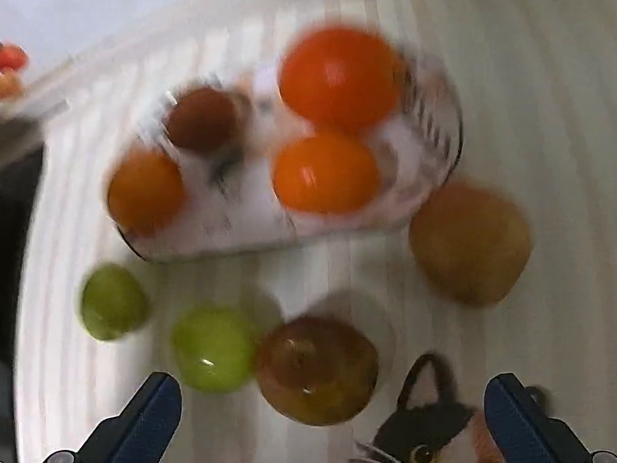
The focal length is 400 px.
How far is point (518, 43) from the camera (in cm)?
26.1
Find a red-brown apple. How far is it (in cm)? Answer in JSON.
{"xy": [318, 369], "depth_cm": 19.3}
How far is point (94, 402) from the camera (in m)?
0.291
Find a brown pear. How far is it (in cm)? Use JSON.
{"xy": [470, 244], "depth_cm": 18.1}
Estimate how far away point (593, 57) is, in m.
0.240
